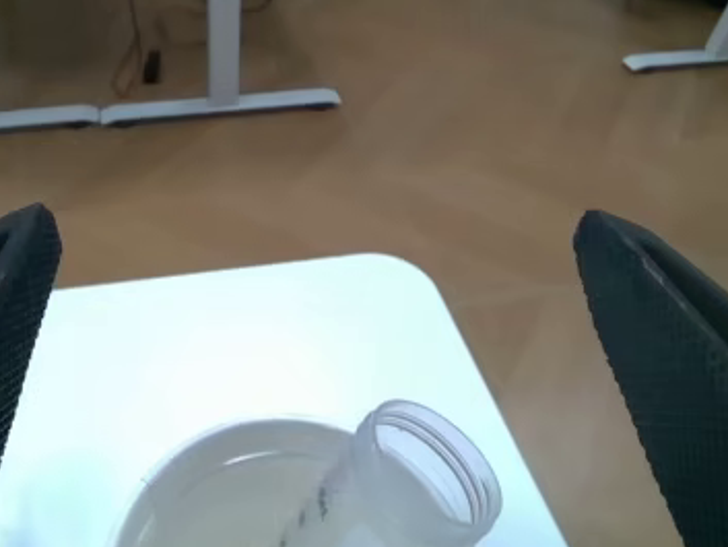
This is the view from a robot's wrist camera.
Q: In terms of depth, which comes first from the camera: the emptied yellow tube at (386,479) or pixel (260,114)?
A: the emptied yellow tube at (386,479)
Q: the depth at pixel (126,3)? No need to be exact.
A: 2.0 metres
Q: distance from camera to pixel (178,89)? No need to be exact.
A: 1.7 metres
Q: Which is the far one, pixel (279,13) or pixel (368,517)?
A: pixel (279,13)
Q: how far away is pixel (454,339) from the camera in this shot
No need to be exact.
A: 0.3 metres
